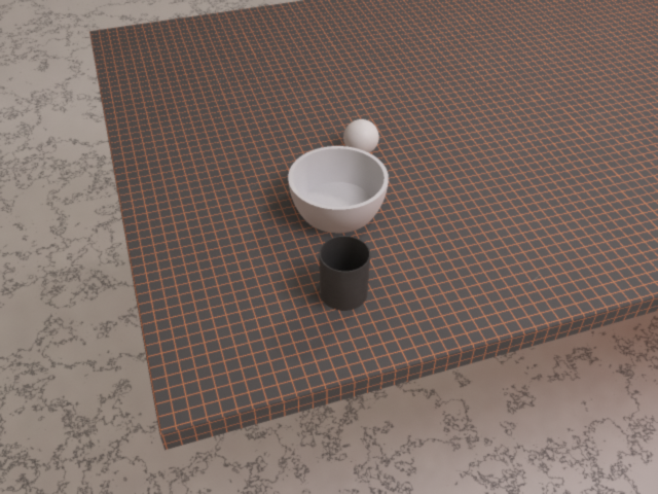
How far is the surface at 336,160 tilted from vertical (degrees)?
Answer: 10
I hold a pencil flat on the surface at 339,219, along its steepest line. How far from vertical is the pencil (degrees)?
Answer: 11
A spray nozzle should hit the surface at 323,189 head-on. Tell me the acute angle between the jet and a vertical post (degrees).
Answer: 2
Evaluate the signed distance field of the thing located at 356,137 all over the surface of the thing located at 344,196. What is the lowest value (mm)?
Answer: 34
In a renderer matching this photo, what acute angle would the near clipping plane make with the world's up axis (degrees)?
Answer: 45
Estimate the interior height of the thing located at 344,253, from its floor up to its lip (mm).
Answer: 54
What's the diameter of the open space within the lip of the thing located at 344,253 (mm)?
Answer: 47
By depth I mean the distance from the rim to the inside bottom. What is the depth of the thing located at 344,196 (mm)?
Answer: 42
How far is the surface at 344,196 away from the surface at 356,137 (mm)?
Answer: 80
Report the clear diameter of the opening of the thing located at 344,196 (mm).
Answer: 101
